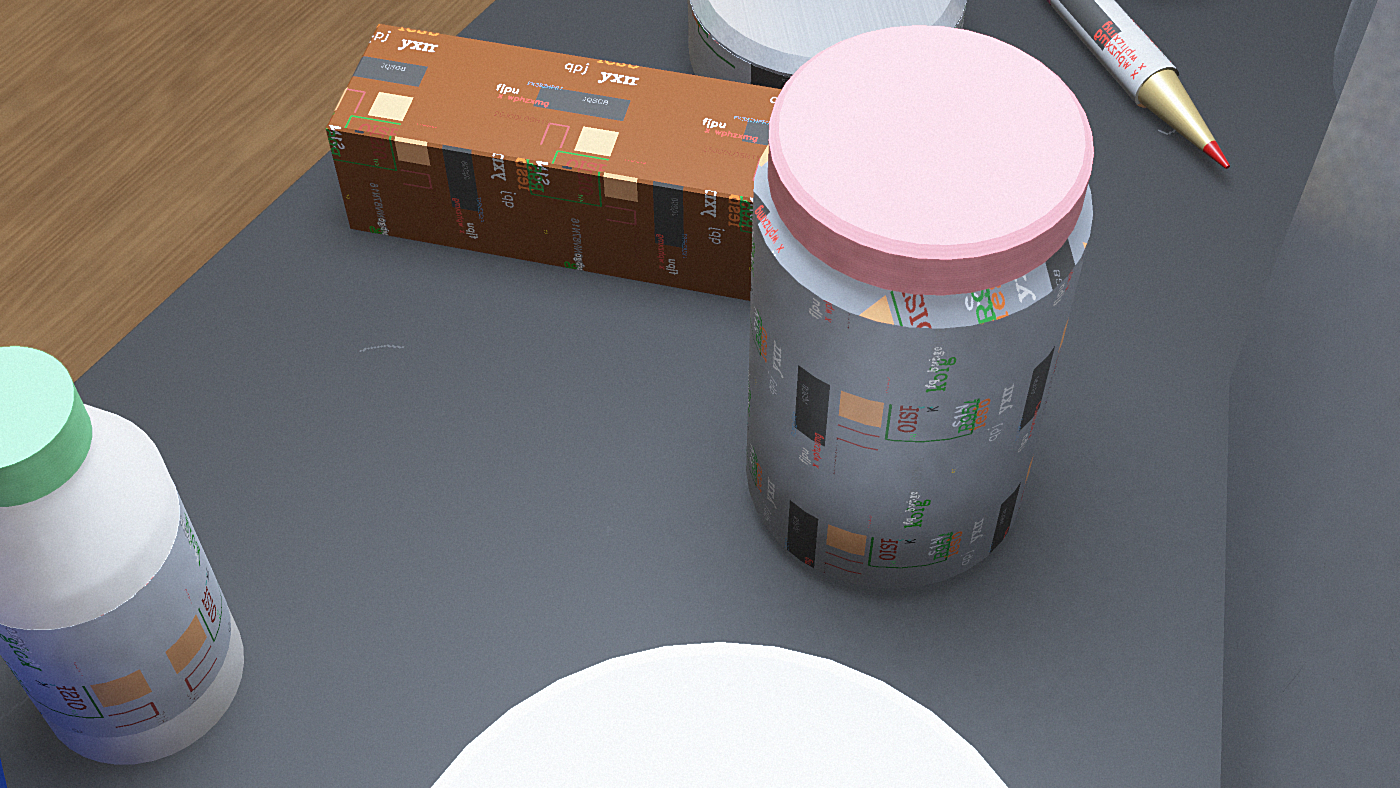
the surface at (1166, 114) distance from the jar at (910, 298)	214 mm.
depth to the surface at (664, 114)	491 mm.
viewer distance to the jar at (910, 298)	359 mm.
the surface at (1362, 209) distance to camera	364 mm.
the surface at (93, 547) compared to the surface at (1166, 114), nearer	The surface at (93, 547).
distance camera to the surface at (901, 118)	367 mm.
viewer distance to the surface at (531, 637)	443 mm.
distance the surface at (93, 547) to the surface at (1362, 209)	268 mm.
